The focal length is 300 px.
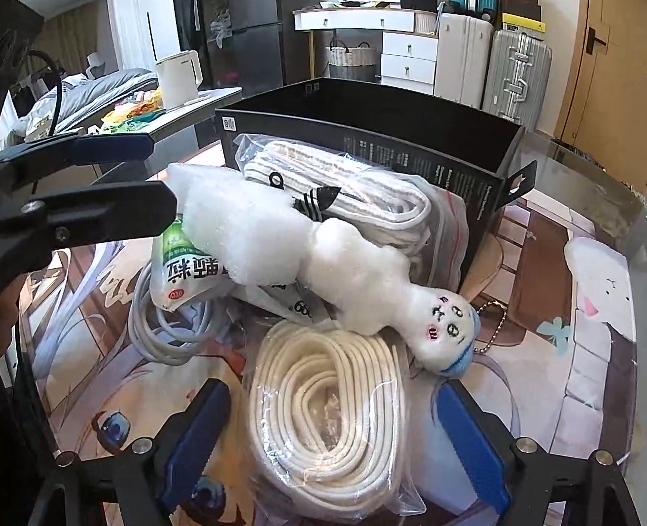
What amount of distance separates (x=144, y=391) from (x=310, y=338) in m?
0.087

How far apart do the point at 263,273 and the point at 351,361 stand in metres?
0.045

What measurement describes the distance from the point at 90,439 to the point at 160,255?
0.100m

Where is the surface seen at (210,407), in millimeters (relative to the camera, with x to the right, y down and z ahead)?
(-39, 47, 89)

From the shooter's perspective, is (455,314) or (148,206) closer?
(148,206)

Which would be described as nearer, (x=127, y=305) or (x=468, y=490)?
(x=468, y=490)

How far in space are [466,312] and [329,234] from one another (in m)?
0.068

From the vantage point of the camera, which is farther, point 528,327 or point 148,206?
point 528,327

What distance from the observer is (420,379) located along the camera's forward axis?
4.71 inches

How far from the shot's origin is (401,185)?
0.385 ft

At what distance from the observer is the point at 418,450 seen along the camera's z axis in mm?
97

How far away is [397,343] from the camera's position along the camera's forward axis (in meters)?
0.114

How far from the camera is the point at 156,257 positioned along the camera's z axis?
4.27 inches

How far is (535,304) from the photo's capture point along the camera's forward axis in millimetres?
146

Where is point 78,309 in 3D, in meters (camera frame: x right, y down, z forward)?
(-0.168, 0.024, 0.155)

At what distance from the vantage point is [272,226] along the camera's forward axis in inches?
3.76

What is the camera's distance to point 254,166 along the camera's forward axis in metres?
0.136

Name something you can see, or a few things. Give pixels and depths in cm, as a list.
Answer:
- white plush toy [417, 309]: 11.2 cm
- white kettle [178, 77]: 88.9 cm
